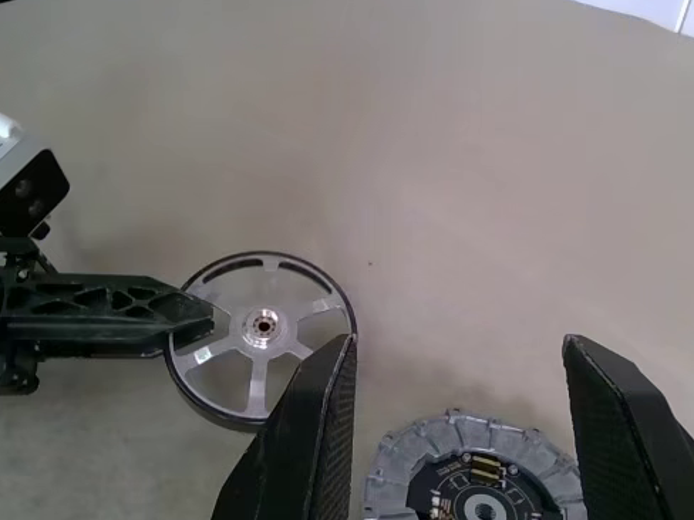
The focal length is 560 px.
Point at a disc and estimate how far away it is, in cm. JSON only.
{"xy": [282, 307], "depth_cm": 27.2}
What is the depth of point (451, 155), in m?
0.380
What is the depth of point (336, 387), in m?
0.083
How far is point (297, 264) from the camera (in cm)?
28.4
